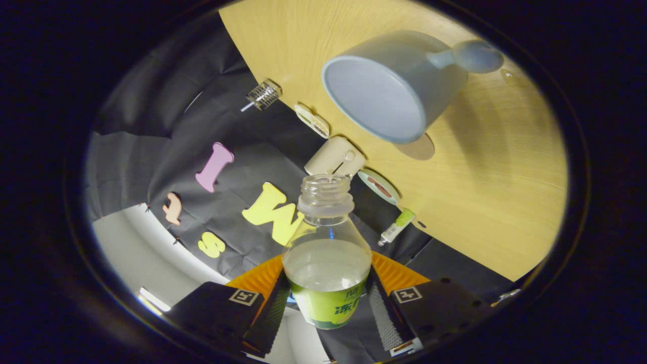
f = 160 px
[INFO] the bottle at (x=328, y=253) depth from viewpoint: 0.087 m.
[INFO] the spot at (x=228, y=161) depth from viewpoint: 0.738 m.
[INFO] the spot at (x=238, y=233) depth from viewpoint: 0.805 m.
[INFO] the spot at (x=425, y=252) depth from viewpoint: 0.881 m.
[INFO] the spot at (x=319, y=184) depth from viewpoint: 0.091 m.
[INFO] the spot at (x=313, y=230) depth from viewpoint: 0.094 m.
